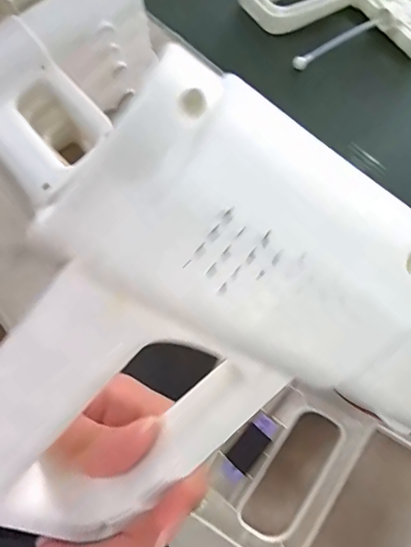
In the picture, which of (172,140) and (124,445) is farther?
(124,445)

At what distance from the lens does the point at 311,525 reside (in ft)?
1.042

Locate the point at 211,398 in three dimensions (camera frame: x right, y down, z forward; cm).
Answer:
(0.2, 4.6, 16.8)

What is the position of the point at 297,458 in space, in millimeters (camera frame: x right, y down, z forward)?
(71, 143, 355)

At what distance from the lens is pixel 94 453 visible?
187mm

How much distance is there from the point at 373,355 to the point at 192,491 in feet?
0.314

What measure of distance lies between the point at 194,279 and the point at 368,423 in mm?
276

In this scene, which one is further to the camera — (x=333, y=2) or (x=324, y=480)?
(x=333, y=2)

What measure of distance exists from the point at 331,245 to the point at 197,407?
0.290 feet

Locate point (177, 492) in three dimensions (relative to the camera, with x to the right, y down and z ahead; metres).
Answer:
(-0.011, 0.085, 0.180)

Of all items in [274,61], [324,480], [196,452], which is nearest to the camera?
[196,452]

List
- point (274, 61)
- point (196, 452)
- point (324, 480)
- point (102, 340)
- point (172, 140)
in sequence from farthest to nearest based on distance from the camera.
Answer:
point (274, 61) → point (324, 480) → point (196, 452) → point (102, 340) → point (172, 140)

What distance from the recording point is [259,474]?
32.9 cm

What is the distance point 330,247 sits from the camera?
0.115 meters

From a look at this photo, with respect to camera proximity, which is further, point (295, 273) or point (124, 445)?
point (124, 445)

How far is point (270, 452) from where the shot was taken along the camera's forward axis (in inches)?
13.06

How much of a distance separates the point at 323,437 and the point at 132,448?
216 mm

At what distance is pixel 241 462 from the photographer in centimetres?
32.4

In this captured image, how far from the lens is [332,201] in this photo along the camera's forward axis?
0.370 feet

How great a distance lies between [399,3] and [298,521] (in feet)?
1.845

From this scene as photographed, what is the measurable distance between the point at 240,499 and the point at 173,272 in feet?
0.883

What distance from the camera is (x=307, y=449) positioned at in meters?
0.355

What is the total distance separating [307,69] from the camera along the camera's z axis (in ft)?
1.697
